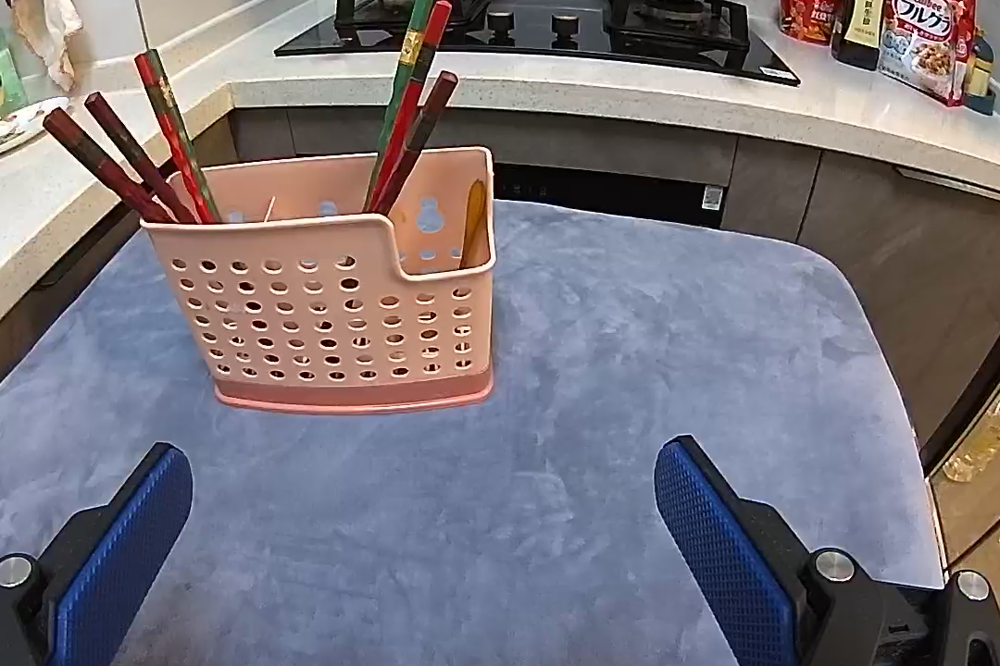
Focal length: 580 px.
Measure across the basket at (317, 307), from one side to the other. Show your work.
Real size: about 16.0 cm
Edges: (314, 158), (332, 413)
Size in pixels = sqrt((332 - 314)^2 + (413 - 158)^2) = 256 px
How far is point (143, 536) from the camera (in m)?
0.091
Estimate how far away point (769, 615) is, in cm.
6.5
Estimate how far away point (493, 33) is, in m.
0.787
